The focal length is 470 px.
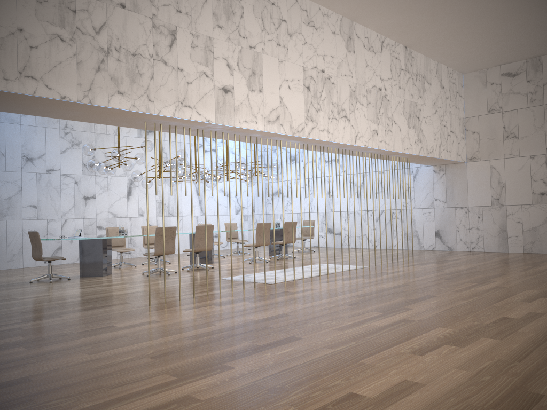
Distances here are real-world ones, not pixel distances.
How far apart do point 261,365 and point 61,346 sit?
1.99m

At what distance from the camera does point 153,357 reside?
389 cm

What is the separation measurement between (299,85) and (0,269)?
9.02 metres

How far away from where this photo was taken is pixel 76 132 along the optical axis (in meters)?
13.5

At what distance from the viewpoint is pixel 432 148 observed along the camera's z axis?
38.7ft

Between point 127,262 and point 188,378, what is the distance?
356 inches

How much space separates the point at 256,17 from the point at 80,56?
312 cm

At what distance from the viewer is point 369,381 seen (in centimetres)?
318

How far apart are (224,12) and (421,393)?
5973 millimetres

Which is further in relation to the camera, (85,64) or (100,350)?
(85,64)

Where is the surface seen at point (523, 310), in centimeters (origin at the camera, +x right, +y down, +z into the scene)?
(279, 118, 529)

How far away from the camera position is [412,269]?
9.47 m

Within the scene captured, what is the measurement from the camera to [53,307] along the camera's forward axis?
252 inches

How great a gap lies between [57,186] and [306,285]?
8568mm

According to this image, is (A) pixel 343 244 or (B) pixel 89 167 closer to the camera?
(B) pixel 89 167

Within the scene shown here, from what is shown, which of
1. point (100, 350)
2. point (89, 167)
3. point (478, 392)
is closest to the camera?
point (478, 392)

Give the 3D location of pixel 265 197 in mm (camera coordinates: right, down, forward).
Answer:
(-329, -286, 18807)

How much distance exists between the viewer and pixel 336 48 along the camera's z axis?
904 centimetres

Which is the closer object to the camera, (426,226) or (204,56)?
(204,56)

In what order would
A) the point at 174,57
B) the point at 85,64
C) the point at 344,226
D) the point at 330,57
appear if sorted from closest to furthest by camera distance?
the point at 85,64
the point at 174,57
the point at 330,57
the point at 344,226

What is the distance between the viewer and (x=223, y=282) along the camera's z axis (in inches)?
328

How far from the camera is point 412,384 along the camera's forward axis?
3.11 m

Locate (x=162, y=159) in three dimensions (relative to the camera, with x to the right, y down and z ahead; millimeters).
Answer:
(-1521, -616, 6467)
